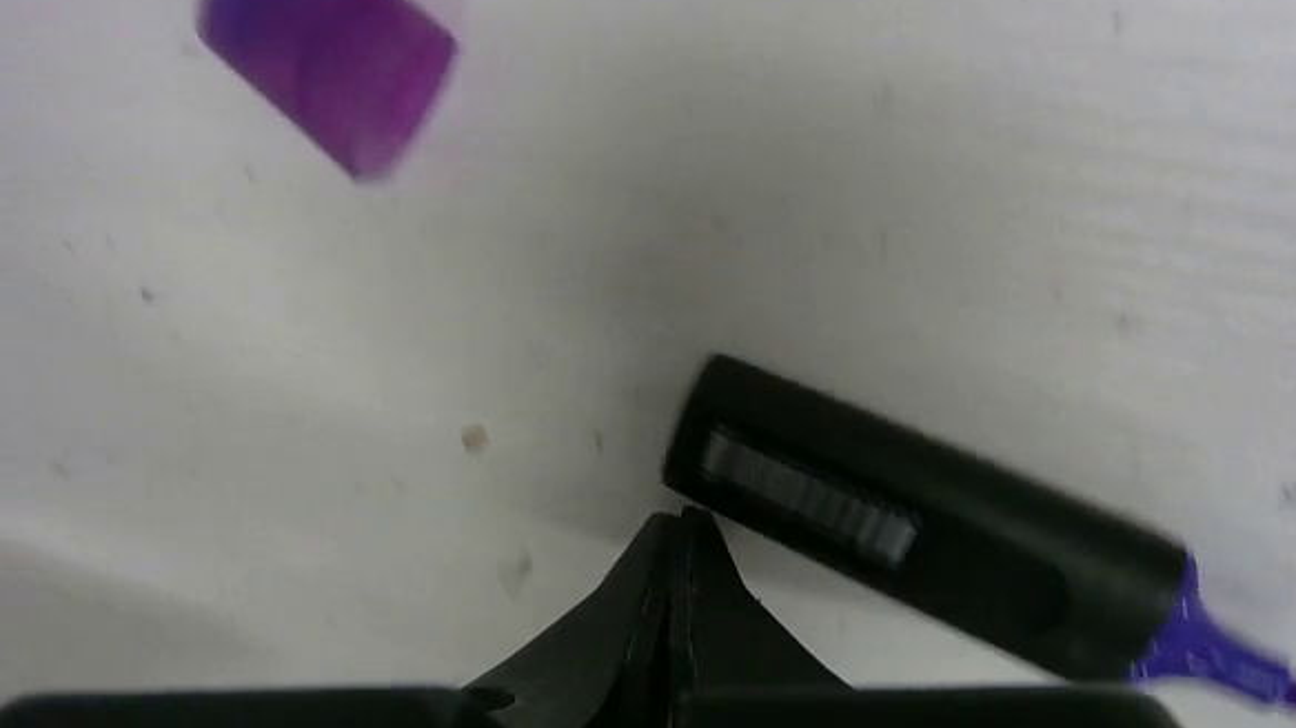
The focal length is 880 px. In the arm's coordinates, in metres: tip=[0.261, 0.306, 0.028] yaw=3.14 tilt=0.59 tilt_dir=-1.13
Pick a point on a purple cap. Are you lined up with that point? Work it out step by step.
Purple cap: at (302, 21)
Going straight down, the gripper lands at: (689, 521)
Gap right in the picture ≈ -0.048 m
Gap up in the picture ≈ 0.081 m
Picture right, in the arm's axes = (cos(yaw), sin(yaw)) = (cos(3.14), sin(3.14)) = (-1.000, 0.002)
Picture up, in the arm's axes = (-sin(yaw), cos(yaw)) = (-0.002, -1.000)
Move = gap right × picture right + gap up × picture up = -0.048 × (-1.000, 0.002) + 0.081 × (-0.002, -1.000) = (0.048, -0.081) m
Goal = tip + move = (0.261, 0.306) + (0.048, -0.081) = (0.309, 0.225) m
Length of the move = √(0.048² + (-0.081)²) = 0.094 m
Lined up (within 0.02 m)? 0.094 ≥ 0.02, so no
